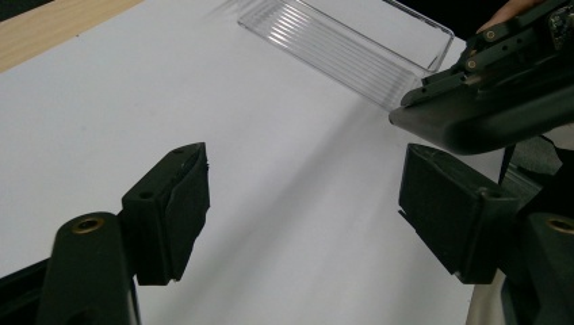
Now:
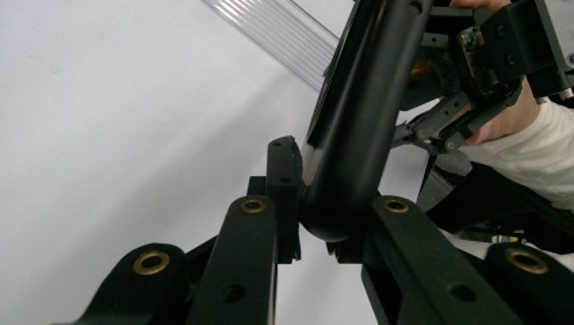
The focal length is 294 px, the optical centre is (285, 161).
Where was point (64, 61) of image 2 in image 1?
[159, 104]
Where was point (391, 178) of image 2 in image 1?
hidden
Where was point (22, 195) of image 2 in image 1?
hidden
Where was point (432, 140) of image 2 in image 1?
moved
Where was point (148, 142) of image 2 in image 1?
[227, 164]
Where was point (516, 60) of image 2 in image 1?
out of view
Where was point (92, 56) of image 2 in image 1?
[178, 97]
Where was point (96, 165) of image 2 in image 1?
hidden
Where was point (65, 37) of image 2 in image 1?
[158, 85]
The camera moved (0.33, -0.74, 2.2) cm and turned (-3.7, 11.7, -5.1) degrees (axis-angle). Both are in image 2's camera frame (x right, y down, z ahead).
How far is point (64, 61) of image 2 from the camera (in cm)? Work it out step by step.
Match in image 1: (159, 104)
Lens distortion: small
With the camera's turn undone = (159, 104) rotated by (3.7, -11.7, 5.1) degrees = (85, 60)
Shift in x = 85 - 64 = 21 px
Pixels from centre = 85 - 285 = -200 px
Depth = (focal length · move right - pixels from centre · move ahead) / shift = (294 · 0.33 - (-200) · 2.2) / 21 = (97.02 - (-440)) / 21 = 537.02 / 21 = 25.6 cm
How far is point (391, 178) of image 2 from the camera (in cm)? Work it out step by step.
Match in image 1: hidden, so can't triangulate
Estimated depth ≈ 35.3 cm
